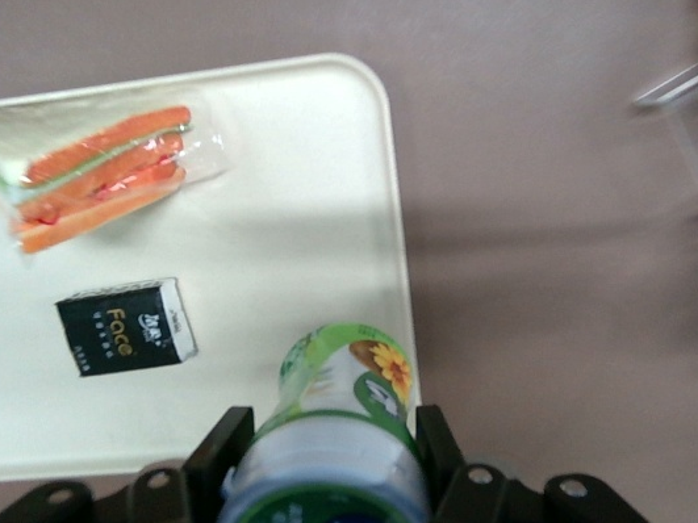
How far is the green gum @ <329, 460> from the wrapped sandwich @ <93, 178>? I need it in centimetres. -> Approx. 20.8 cm
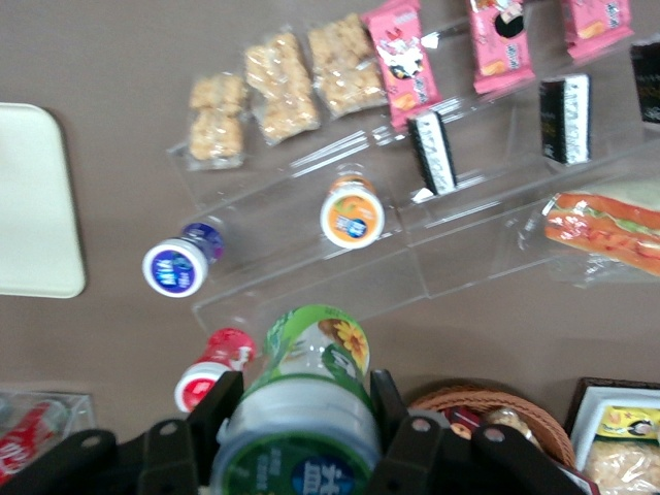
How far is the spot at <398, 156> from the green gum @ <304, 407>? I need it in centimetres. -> Approx. 41.8 cm
